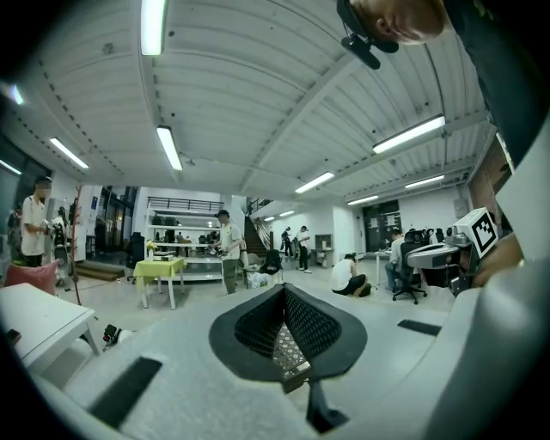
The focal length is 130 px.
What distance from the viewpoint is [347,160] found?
8.756 feet

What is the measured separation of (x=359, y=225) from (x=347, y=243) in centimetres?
145.7

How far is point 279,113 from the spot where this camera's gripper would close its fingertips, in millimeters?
2135

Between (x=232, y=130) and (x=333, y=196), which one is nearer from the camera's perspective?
(x=232, y=130)

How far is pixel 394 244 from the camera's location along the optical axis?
1.830 m

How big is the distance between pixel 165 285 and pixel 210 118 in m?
3.552

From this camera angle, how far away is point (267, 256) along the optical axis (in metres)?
2.984

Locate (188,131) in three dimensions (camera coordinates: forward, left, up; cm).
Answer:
(166.1, 150.6, 147.7)

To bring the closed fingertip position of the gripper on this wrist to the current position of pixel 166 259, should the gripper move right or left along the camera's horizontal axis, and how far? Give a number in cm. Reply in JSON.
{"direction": "left", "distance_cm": 189.7}

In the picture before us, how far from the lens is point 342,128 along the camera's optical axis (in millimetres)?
1762

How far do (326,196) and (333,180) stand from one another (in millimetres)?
1637

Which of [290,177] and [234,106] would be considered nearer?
[234,106]

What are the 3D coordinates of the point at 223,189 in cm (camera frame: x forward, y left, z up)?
(388.6, 175.1, 98.2)

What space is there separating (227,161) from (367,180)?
13.422ft

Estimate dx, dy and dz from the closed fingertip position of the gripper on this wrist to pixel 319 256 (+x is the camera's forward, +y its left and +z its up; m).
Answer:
(4.779, -1.567, -1.370)

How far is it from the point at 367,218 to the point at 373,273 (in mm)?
3385

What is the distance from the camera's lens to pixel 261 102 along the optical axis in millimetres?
1360

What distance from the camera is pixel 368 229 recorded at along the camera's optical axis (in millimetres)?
5645

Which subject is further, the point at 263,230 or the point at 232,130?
the point at 263,230

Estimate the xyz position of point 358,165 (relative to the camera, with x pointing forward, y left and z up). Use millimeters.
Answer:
(2722, -1921, 1330)

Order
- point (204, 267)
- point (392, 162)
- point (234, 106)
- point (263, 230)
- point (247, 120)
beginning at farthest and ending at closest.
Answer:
point (263, 230) > point (204, 267) > point (392, 162) > point (247, 120) > point (234, 106)

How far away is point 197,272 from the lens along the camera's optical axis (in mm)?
3221

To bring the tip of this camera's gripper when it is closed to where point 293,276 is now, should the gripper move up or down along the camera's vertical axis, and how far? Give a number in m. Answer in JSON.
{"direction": "down", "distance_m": 1.610}

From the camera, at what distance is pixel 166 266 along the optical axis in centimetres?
152.9

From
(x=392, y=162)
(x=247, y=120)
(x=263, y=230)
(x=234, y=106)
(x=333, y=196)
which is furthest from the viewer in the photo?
(x=263, y=230)

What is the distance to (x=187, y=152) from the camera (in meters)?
2.175

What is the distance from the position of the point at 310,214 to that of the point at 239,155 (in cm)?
395.0
